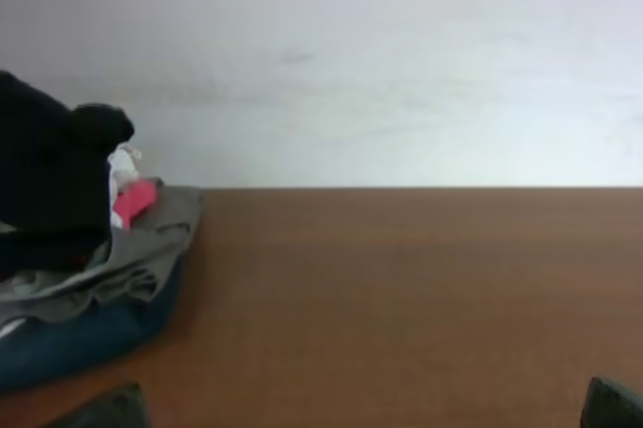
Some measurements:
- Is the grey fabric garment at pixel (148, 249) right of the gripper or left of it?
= left
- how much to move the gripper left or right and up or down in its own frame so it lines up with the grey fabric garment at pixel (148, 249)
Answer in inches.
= 6.5 to the left / 3.1 down
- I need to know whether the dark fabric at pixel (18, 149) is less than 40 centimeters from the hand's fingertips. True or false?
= True
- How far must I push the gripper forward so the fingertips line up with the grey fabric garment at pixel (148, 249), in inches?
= 9.0
